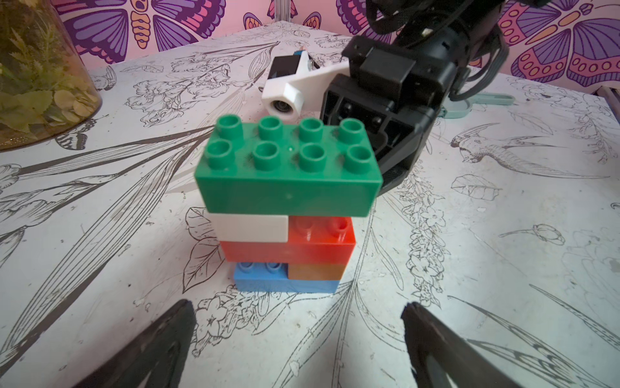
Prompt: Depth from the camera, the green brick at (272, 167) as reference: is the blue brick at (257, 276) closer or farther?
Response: Farther.

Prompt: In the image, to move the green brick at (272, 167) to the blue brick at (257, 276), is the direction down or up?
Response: Down.

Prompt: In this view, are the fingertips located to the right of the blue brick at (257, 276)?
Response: Yes.

